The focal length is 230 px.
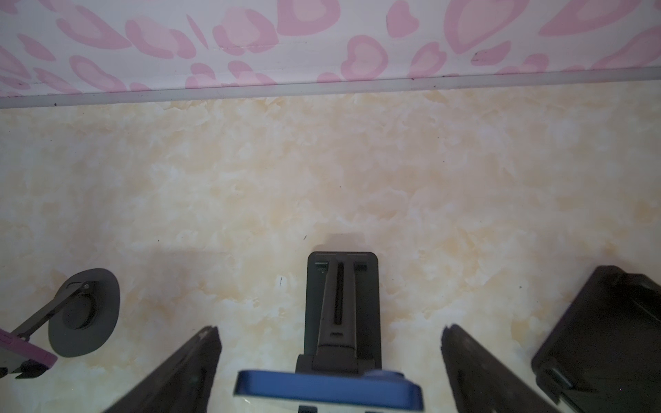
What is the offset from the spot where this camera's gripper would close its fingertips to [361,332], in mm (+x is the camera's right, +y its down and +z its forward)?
(31, 56, 115)

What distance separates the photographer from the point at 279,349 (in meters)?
0.222

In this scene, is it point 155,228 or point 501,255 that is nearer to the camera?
point 501,255

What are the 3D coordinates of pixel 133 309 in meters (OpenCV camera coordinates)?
(-0.209, 0.102, 0.247)

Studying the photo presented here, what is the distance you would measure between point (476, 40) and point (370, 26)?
118 millimetres

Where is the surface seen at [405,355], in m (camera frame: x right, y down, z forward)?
(0.069, 0.125, 0.209)

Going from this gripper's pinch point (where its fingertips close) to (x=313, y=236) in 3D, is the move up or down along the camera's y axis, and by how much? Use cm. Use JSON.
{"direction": "up", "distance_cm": 2.1}

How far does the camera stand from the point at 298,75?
0.310 metres

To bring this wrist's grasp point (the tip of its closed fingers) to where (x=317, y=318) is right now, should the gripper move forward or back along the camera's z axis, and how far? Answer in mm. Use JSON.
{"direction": "forward", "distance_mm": 125}

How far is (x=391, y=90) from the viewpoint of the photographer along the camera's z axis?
0.952 feet

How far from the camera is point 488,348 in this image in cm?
20.3

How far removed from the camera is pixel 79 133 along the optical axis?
320mm

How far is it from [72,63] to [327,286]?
0.443 meters

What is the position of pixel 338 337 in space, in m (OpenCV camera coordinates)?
(0.006, 0.080, 0.152)

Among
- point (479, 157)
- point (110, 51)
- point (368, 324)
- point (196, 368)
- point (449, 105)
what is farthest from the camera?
point (110, 51)

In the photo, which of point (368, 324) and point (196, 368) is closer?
point (196, 368)

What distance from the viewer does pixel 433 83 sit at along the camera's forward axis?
286mm

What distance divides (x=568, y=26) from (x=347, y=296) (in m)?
0.336

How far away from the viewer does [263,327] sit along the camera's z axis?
0.749 ft

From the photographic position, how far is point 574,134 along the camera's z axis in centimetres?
24.4

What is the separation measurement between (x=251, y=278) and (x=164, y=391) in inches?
6.98

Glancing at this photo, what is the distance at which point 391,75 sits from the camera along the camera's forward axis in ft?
0.989

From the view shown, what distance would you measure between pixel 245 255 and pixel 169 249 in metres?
0.091

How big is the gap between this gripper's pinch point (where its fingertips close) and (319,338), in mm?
66

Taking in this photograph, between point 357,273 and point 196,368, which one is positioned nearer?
point 196,368

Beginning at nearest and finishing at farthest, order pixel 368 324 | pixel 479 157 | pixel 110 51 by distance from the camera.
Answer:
pixel 368 324
pixel 479 157
pixel 110 51

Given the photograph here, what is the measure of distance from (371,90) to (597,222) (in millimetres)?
262
